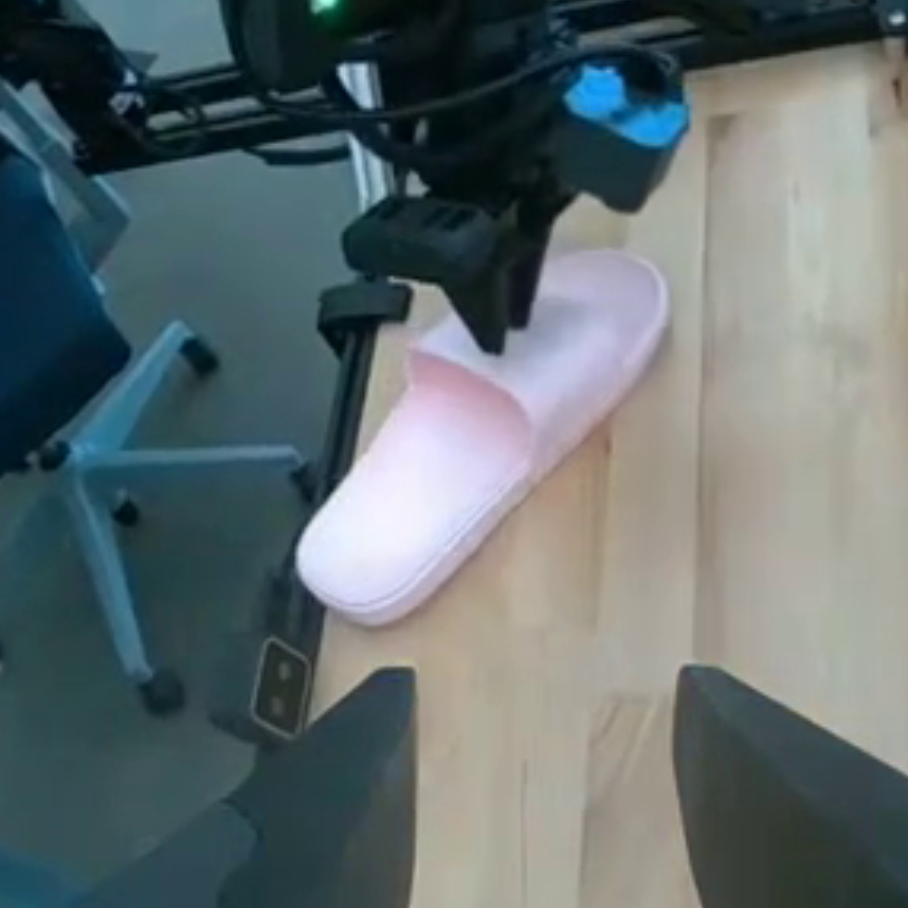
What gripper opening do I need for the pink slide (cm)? 10.0
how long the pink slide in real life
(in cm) 25.5
